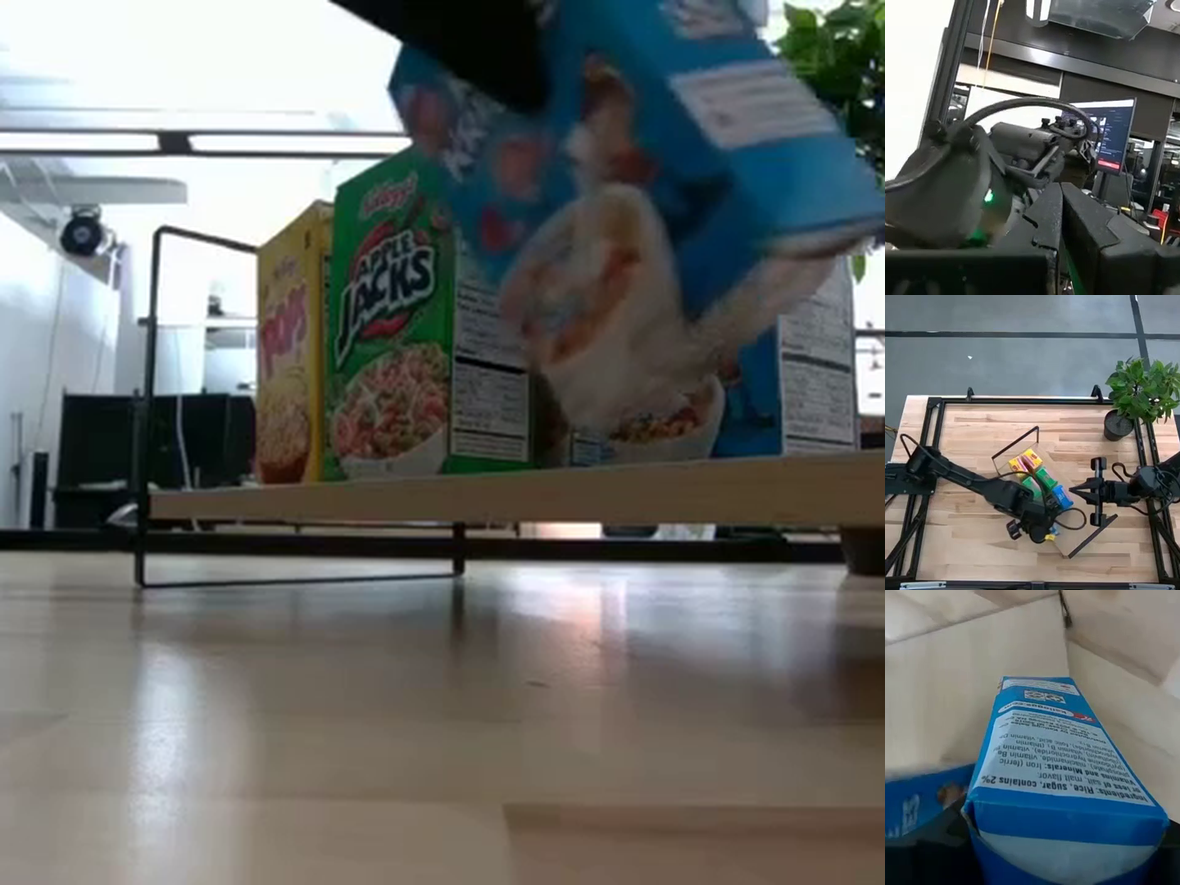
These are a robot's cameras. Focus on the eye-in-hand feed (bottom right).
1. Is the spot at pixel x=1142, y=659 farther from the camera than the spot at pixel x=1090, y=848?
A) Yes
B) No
A) Yes
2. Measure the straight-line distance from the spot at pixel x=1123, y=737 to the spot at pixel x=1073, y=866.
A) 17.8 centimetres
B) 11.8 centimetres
A) 17.8 centimetres
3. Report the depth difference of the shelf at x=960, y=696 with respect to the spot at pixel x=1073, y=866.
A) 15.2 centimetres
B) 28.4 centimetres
A) 15.2 centimetres
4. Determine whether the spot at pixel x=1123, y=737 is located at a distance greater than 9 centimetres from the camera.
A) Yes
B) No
A) Yes
